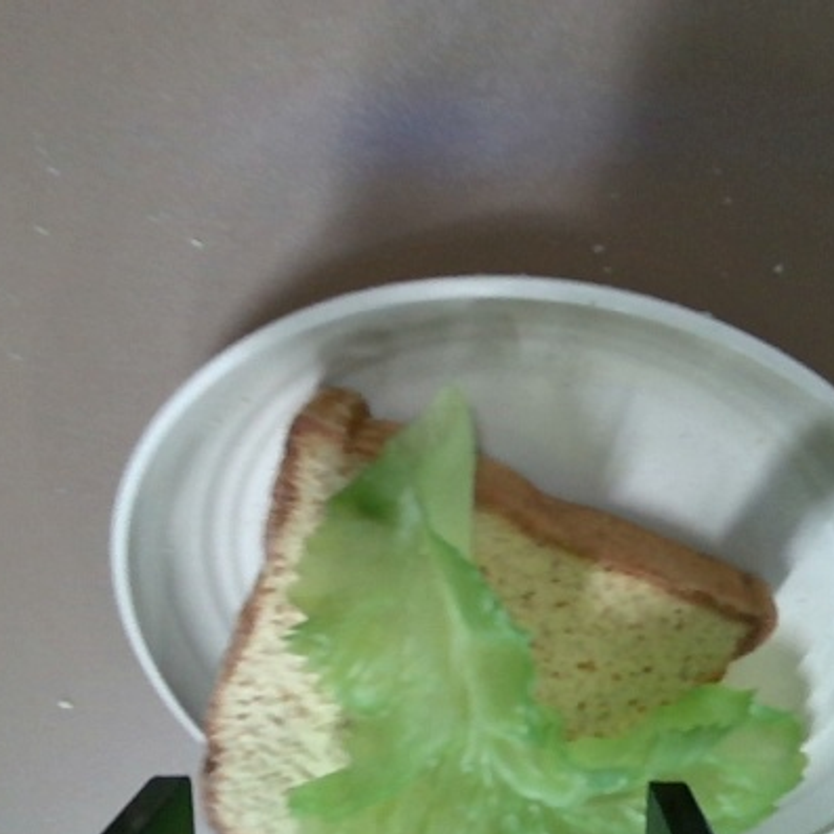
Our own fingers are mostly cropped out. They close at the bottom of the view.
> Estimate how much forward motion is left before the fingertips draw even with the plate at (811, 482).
approximately 1.4 cm
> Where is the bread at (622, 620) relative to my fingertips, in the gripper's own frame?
right by 4.3 cm, up by 3.2 cm and forward by 2.4 cm
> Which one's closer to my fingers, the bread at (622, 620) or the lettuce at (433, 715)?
the lettuce
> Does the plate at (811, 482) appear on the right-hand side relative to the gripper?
yes
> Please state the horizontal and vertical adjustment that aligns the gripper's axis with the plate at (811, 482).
right by 8.1 cm and up by 6.4 cm
